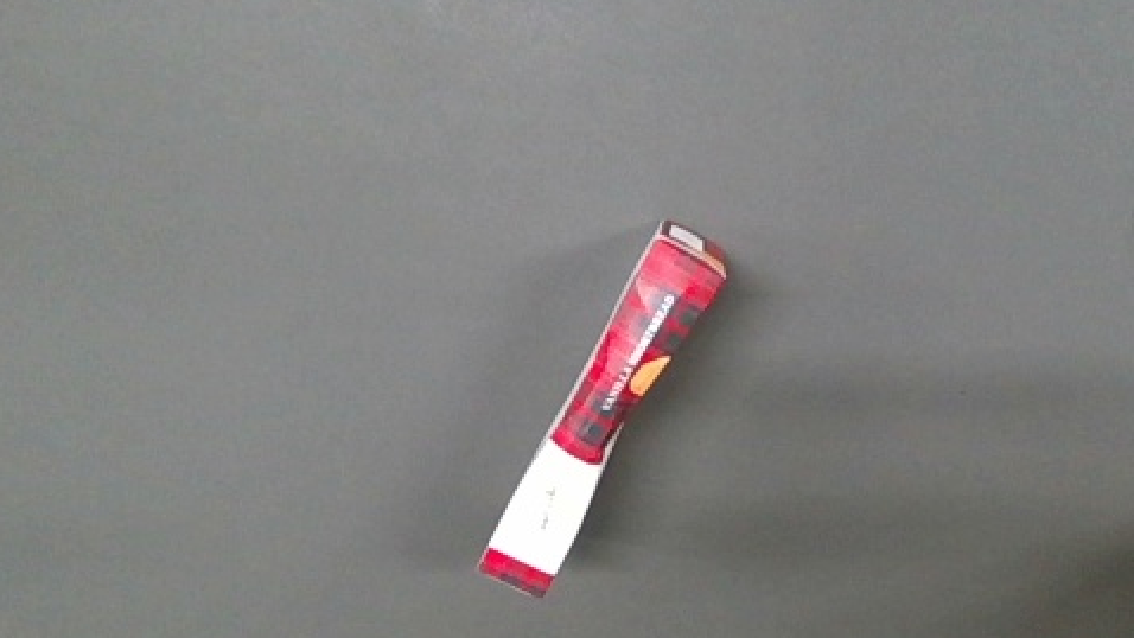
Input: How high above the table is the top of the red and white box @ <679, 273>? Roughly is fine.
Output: The top of the red and white box @ <679, 273> is 11cm above the table.
